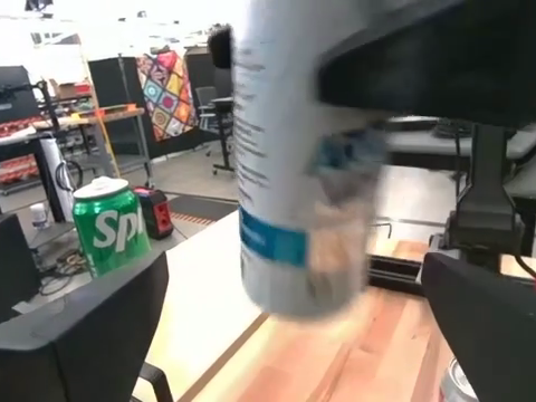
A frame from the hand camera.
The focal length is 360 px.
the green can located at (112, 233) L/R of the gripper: Left.
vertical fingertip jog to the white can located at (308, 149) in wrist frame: Up: 3.3 cm.
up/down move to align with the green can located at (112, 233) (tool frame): Down: 9.0 cm.
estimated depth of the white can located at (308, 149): 11.1 cm.
